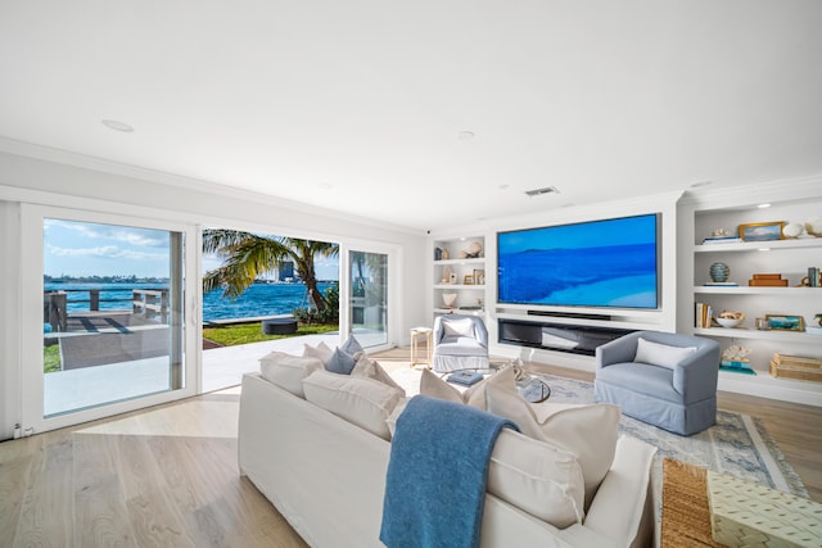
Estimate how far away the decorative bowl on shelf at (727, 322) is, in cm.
378.9
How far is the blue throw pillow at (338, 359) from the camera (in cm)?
198.7
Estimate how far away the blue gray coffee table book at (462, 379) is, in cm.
321.5
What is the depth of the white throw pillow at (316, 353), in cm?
226.4
